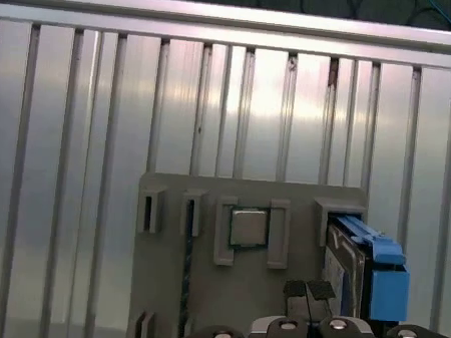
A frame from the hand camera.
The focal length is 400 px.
Q: Not the length, the width: how wide is the processor chip at column 250, row 227 in centimeters? Format: JSON
A: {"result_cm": 3.2}
Q: Give me the depth of the processor chip at column 250, row 227. I need it in centimeters. Format: JSON
A: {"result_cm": 35.2}
Q: Find which of the disk at column 368, row 266 and the holder at column 163, row 302 lies farther from the camera. Format: JSON
A: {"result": "holder"}
